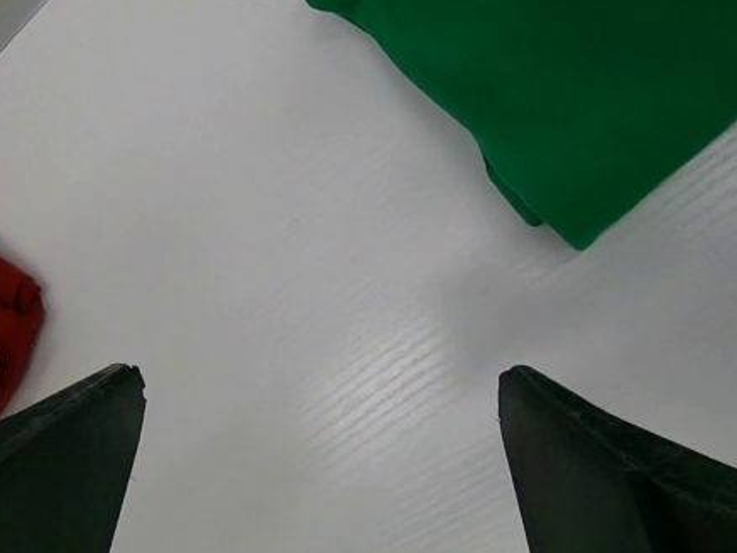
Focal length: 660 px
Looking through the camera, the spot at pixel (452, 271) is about 29.1 cm away.
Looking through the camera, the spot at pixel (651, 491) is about 7.9 cm away.
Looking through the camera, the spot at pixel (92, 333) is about 35.2 cm away.
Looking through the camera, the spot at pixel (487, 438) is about 28.6 cm away.
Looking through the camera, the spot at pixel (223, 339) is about 32.7 cm away.
